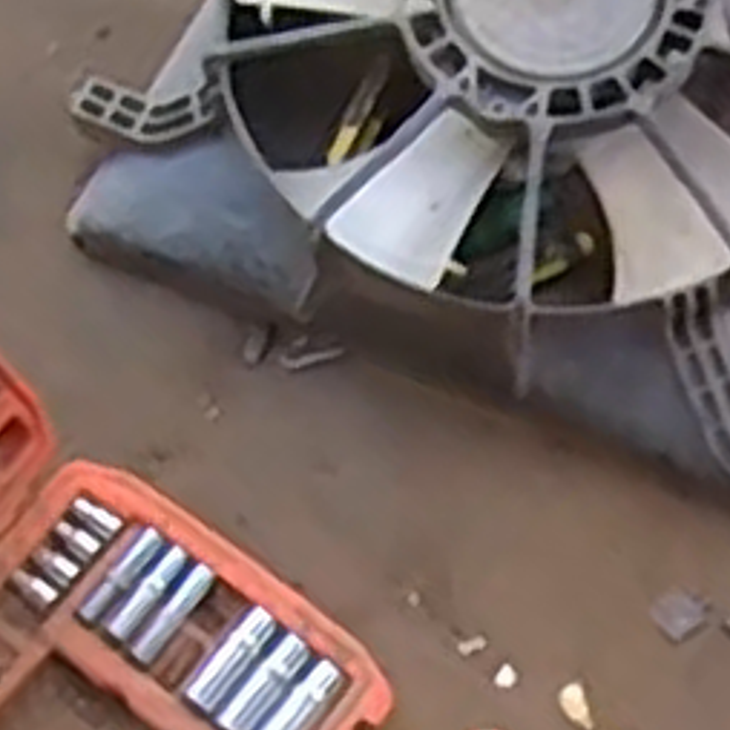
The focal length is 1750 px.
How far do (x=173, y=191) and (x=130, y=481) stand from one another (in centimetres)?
14.6

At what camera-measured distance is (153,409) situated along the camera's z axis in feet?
2.765

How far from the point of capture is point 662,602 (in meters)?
0.795

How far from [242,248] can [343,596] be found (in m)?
0.173

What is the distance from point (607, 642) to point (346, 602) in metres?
0.123

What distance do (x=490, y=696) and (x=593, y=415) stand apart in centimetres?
13.7

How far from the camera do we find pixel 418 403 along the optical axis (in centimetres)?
84.0

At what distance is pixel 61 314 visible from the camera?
0.864 meters

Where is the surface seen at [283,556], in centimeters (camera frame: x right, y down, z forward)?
(-3.8, 8.9, 81.9)

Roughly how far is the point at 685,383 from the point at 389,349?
0.141m

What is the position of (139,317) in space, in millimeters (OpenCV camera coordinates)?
(-110, -23, 866)

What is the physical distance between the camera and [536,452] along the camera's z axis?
0.825 m

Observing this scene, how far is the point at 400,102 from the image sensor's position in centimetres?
87.5

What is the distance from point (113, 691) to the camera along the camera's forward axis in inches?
30.77

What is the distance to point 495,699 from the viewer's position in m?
0.790

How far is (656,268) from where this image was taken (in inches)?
32.62

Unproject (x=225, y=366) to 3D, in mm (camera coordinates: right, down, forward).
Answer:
(-67, 1, 853)

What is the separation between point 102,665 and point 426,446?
181 millimetres
